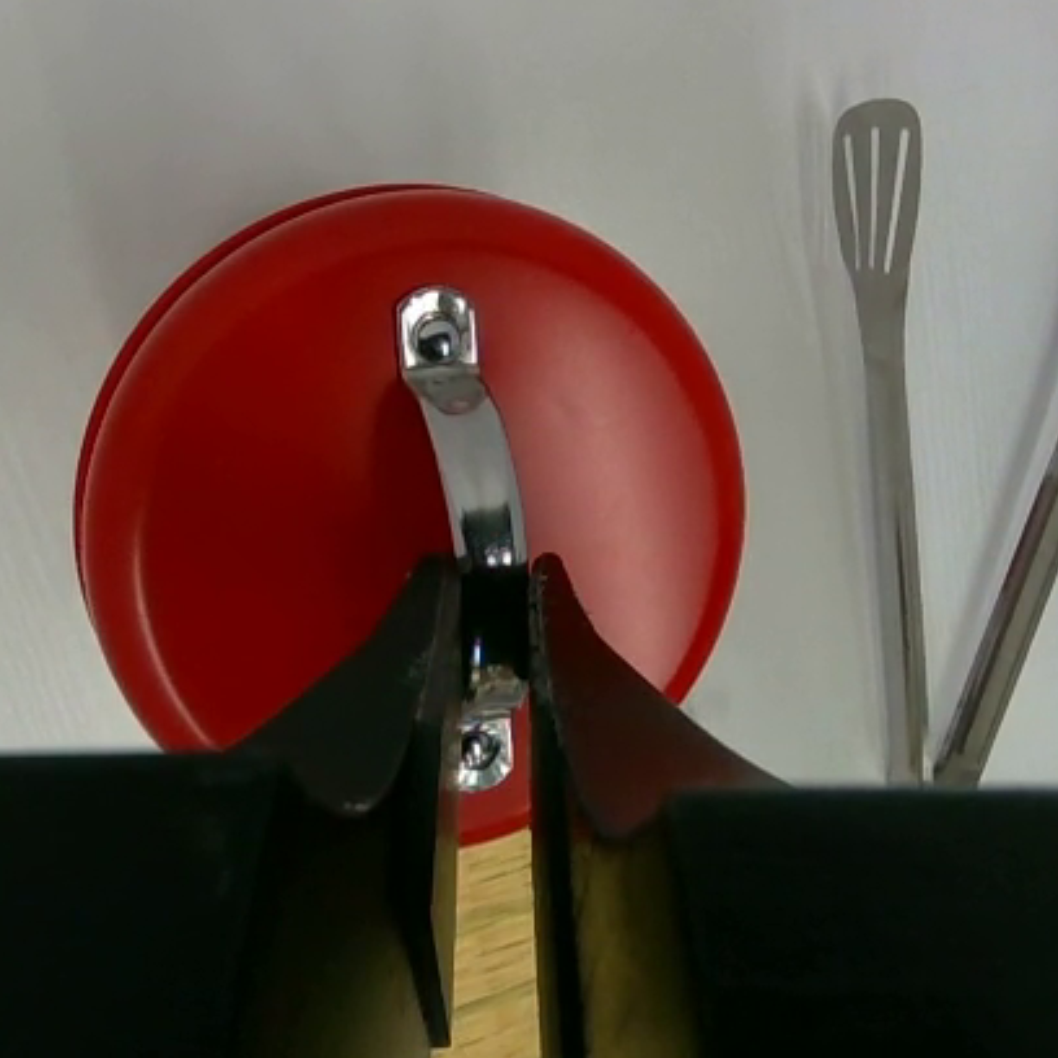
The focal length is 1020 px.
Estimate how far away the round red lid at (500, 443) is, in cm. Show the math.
Real size ≈ 10.4 cm
Endpoints: (78, 490), (730, 419)
Apparent size = √((730 − 78)² + (490 − 419)²) = 656 px
Depth = focal length × real size / apparent size = 1020 × 10.4 / 656 = 16.2 cm
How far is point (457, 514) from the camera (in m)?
0.138
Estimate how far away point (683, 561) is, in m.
0.171
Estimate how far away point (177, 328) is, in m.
0.146
